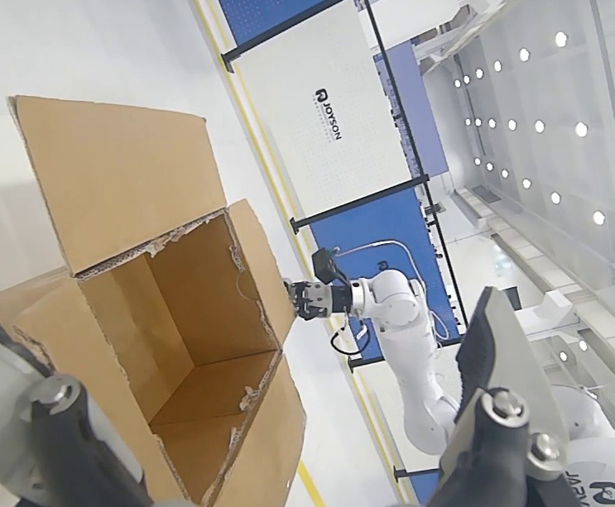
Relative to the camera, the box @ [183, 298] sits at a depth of 1.9 feet.
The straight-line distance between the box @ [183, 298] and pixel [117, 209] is 1.0 feet.
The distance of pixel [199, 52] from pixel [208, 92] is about 0.9 feet.
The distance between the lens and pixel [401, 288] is 2.6 feet.
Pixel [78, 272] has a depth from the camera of 0.9 feet.
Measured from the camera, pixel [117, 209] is 1.0 feet away.
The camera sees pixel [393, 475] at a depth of 12.9 feet.
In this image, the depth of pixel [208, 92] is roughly 8.4 feet.
